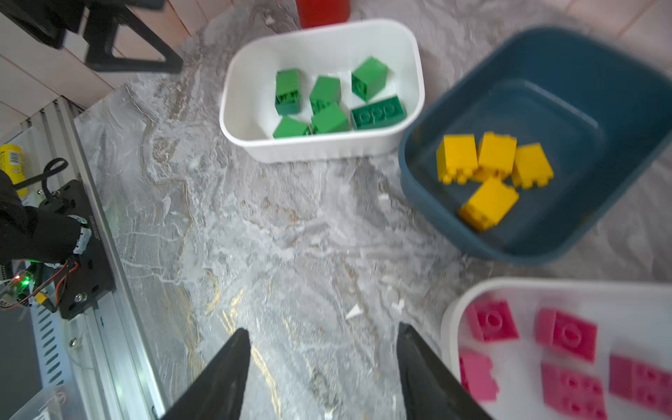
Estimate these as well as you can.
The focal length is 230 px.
Input: Is the pink-brick tub @ 545,284 close enough for the gripper's fingertips, given they can travel 10 cm at most?
Output: no
Input: The pink-brick tub @ 545,284 doesn't move. Which way, right or left, does the green-brick tub @ 319,149 need to travel in the image to reach it?
Output: right
Input: Judging by the image, which way, down or up, should the pink-brick tub @ 545,284 go to reach the green-brick tub @ 319,149?
Output: up
Input: For the green-brick tub @ 319,149 to reach the pink-brick tub @ 545,284, which depth direction relative to the camera is needed: farther or closer?
Output: closer
